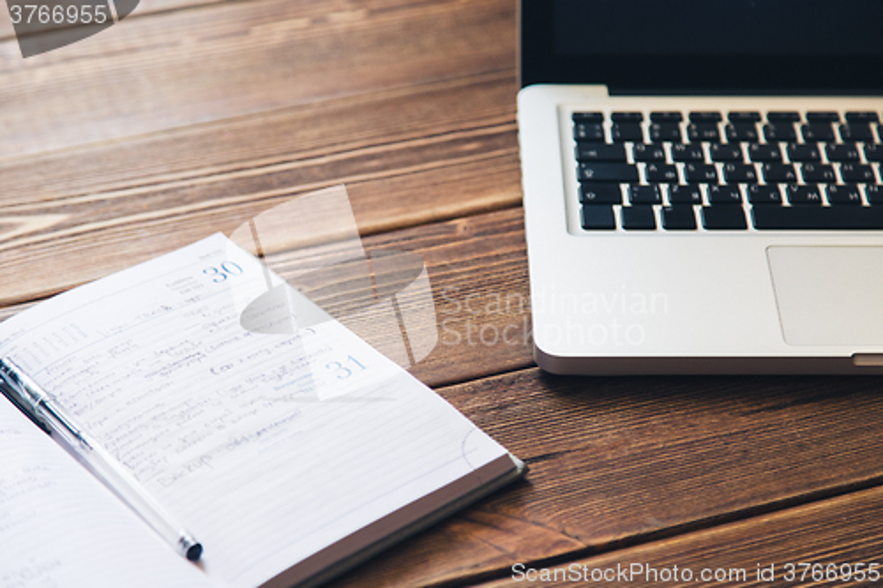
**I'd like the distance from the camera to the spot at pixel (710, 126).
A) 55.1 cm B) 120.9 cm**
A)

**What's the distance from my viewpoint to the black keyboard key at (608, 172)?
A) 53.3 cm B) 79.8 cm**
A)

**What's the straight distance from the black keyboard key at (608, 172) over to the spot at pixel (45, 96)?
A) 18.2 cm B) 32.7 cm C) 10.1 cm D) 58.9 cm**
B)

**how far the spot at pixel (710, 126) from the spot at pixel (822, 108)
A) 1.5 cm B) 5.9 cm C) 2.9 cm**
B)

